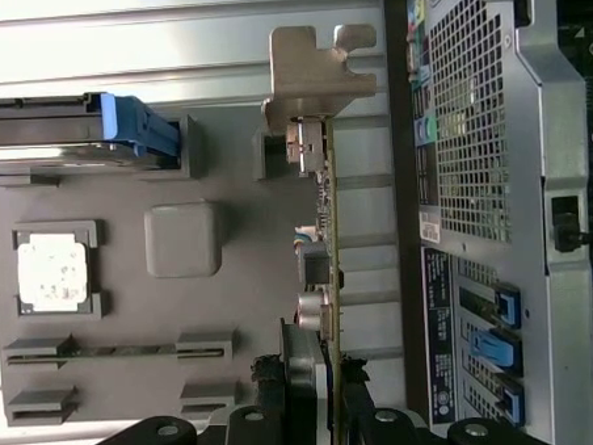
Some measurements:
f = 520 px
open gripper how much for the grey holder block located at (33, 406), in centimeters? That'd be about 2.2 centimeters.
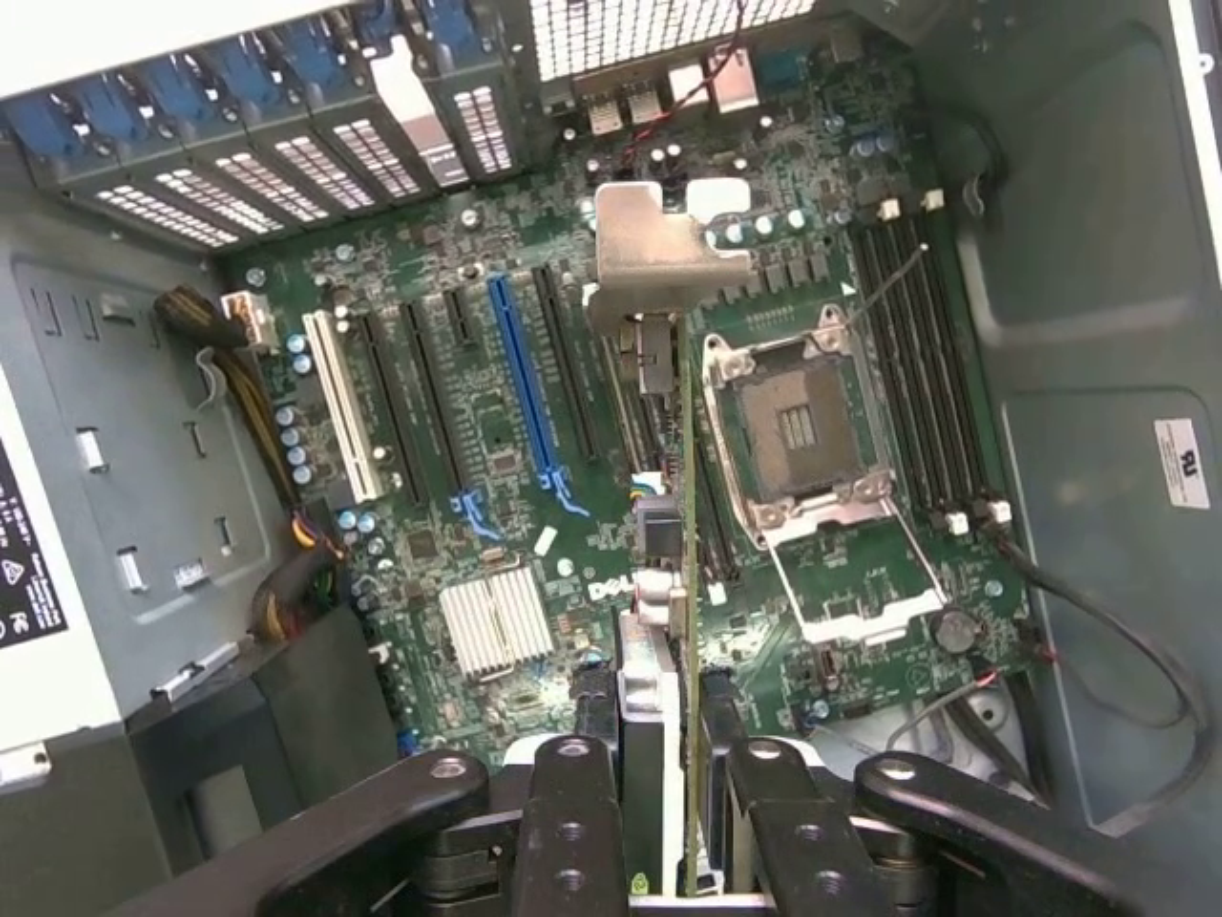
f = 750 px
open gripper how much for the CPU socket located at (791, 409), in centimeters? That'd be about 7.5 centimeters.
